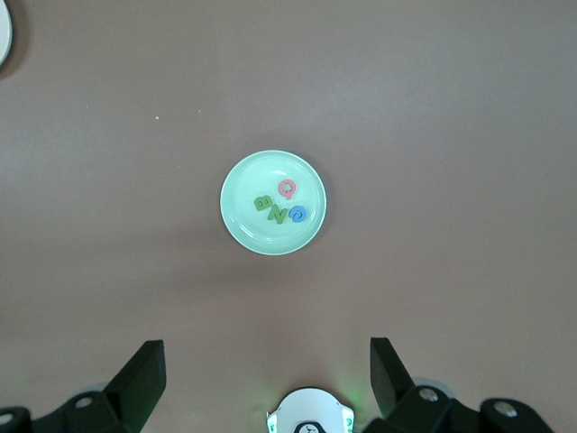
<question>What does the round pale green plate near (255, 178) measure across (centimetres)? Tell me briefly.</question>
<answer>Looks like 20 centimetres.</answer>
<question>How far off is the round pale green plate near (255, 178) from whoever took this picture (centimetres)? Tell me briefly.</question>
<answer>Roughly 67 centimetres.</answer>
